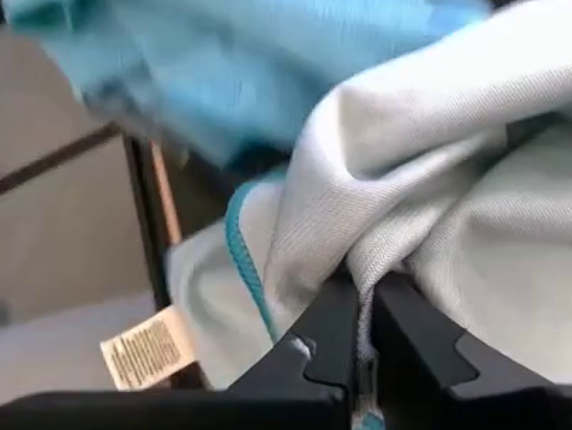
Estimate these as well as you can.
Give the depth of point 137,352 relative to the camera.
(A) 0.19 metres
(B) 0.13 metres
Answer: A
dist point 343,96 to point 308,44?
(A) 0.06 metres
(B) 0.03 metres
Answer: A
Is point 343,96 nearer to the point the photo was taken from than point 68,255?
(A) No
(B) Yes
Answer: B
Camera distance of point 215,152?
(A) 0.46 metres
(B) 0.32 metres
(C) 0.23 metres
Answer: C
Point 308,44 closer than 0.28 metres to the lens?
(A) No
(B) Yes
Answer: B
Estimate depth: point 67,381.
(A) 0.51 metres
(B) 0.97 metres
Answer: A
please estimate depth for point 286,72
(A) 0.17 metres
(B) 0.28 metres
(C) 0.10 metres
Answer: A
